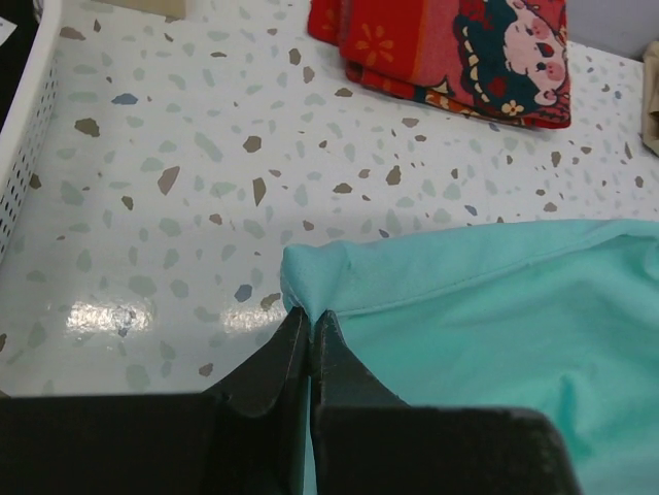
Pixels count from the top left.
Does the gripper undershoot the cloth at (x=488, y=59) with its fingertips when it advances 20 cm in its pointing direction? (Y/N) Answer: Y.
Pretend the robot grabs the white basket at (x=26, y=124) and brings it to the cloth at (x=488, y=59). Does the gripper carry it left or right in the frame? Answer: Right.
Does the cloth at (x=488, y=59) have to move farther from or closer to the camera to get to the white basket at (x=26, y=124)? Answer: Closer.
